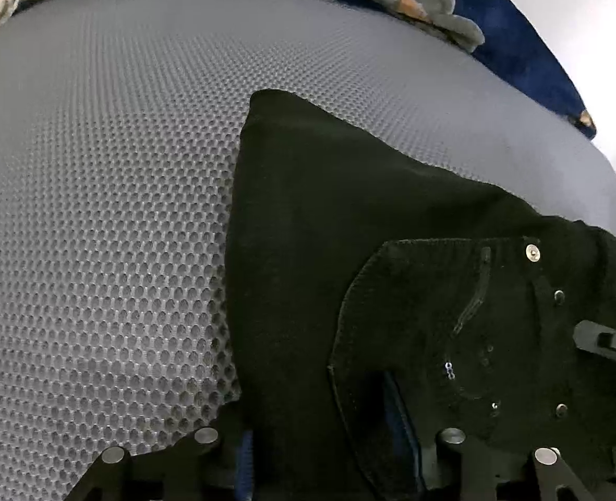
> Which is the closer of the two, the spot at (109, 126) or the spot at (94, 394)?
the spot at (94, 394)
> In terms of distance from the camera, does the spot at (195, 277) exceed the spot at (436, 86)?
no
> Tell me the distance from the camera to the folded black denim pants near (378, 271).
4.9 inches
